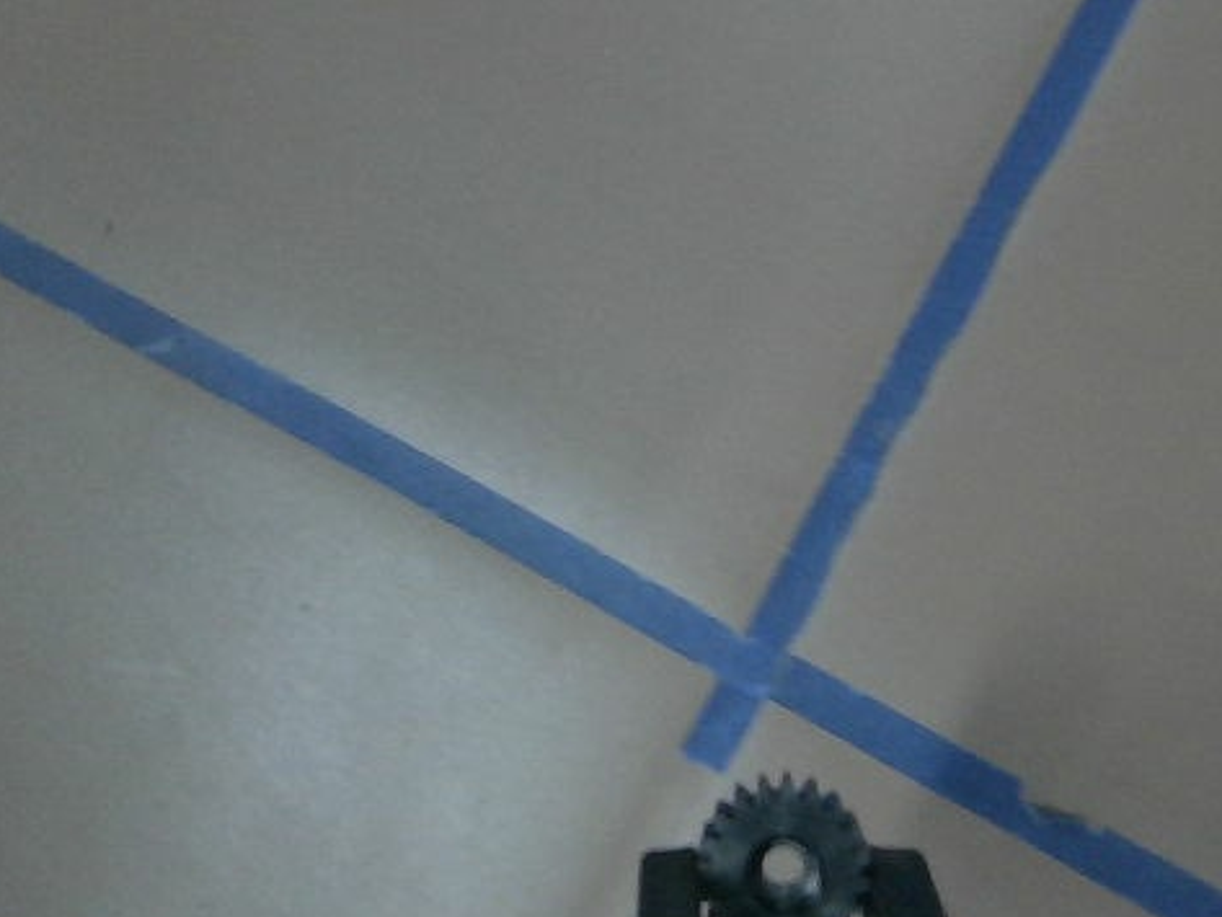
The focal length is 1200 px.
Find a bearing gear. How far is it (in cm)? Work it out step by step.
Position in the image: (781, 848)
Endpoints: (705, 886), (869, 852)
Apparent size = √((869 − 705)² + (886 − 852)²) = 167 px
Physical size ≈ 2.0 cm
Depth = focal length × physical size / apparent size = 1200 × 2.0 / 167 = 14.4 cm
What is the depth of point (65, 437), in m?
0.25
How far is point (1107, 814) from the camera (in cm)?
22.5
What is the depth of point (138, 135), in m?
0.26
